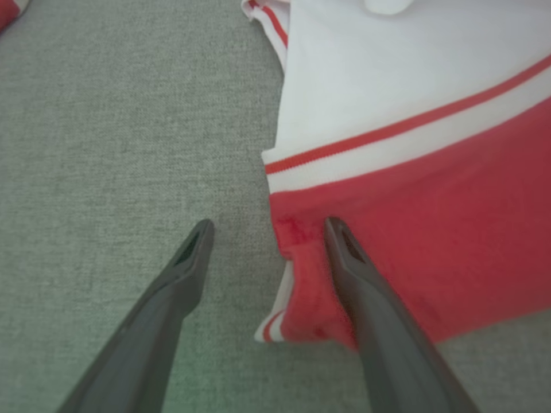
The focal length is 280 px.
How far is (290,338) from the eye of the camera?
0.295ft

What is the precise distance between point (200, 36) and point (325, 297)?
0.123 m

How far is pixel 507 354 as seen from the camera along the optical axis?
0.288 ft

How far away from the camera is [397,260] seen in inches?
3.62

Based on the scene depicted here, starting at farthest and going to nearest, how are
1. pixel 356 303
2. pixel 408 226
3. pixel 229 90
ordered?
pixel 229 90, pixel 408 226, pixel 356 303

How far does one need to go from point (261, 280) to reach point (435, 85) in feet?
0.328

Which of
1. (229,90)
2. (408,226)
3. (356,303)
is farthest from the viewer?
(229,90)

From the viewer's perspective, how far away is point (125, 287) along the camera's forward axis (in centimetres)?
10.0

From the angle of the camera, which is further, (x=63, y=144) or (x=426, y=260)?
(x=63, y=144)

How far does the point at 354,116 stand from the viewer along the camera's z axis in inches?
4.20

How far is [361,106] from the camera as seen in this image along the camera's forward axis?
0.354ft

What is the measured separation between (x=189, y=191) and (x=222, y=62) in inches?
2.35

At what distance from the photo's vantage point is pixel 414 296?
89 millimetres

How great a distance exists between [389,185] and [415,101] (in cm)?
3.6

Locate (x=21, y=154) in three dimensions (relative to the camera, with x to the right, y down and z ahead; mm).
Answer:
(-114, -24, 117)

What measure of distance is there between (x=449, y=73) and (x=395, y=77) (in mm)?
21

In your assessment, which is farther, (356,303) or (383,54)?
(383,54)

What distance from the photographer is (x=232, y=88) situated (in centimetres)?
11.7

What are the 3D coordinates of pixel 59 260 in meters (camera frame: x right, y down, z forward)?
(-0.085, 0.021, 0.104)

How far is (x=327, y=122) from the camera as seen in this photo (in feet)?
0.351

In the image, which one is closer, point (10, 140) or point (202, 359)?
point (202, 359)

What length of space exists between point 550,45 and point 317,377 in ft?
0.521

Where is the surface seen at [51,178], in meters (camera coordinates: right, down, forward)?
(-0.095, -0.012, 0.113)
